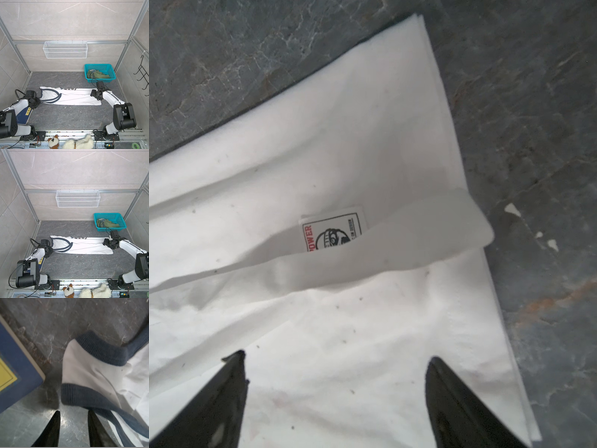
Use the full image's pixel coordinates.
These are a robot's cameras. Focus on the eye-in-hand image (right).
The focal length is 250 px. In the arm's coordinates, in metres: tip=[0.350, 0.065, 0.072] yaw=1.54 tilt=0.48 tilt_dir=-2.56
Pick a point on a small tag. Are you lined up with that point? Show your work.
Small tag: pixel (331, 230)
Spot straight below the gripper: (363, 306)
Error right in the image ≈ -0.020 m
Error up in the image ≈ 0.042 m
Image right, in the arm's axes = (cos(yaw), sin(yaw)) = (cos(1.54), sin(1.54)) = (0.031, 1.000)
Image up, in the arm's axes = (-sin(yaw), cos(yaw)) = (-1.000, 0.031)
Move = error right * image right + error up * image up = -0.020 * (0.031, 1.000) + 0.042 * (-1.000, 0.031) = (-0.043, -0.019) m
Target = tip + move = (0.350, 0.065) + (-0.043, -0.019) = (0.307, 0.046) m
Length of the move = sqrt((-0.043)^2 + (-0.019)^2) = 0.047 m
Lined up (within 0.02 m)? 0.047 >= 0.02, so no
